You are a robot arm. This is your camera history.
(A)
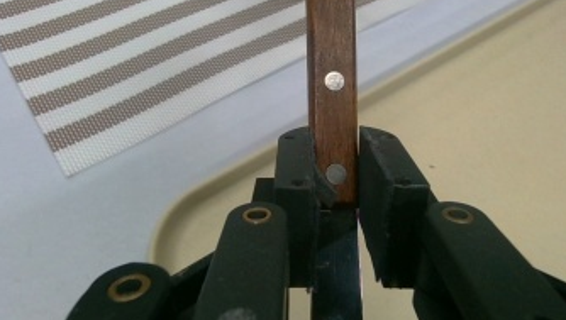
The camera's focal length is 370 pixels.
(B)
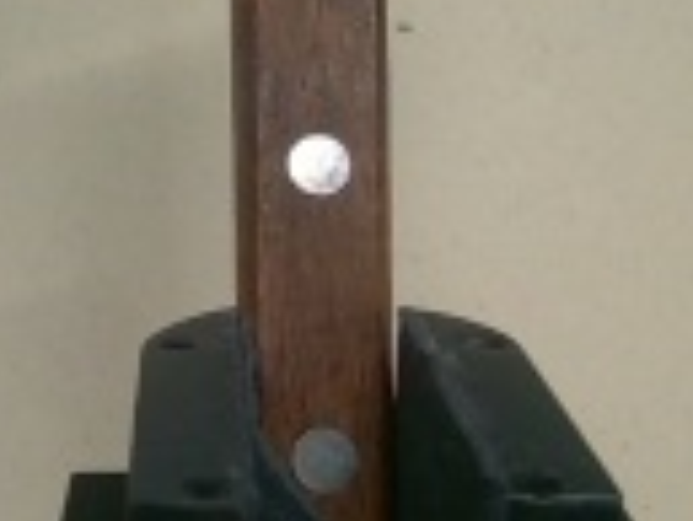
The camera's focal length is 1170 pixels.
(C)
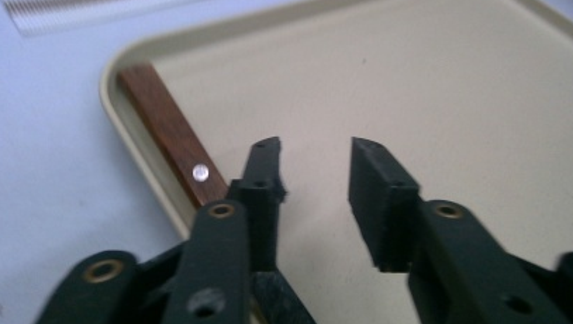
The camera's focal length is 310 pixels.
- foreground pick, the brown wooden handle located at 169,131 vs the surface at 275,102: brown wooden handle located at 169,131
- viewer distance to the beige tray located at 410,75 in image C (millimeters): 196
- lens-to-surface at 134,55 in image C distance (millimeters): 137
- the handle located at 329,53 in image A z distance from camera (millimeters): 99
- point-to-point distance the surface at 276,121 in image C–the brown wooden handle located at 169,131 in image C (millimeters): 53
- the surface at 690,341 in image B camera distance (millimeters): 176
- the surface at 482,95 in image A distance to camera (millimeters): 215
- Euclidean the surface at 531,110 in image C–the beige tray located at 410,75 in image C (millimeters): 96
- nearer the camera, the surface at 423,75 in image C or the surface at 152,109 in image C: surface at 152,109 in image C
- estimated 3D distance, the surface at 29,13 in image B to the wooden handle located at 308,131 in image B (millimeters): 75
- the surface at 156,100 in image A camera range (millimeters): 197
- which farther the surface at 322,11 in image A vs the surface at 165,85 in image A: surface at 165,85 in image A
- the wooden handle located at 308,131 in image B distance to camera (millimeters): 101
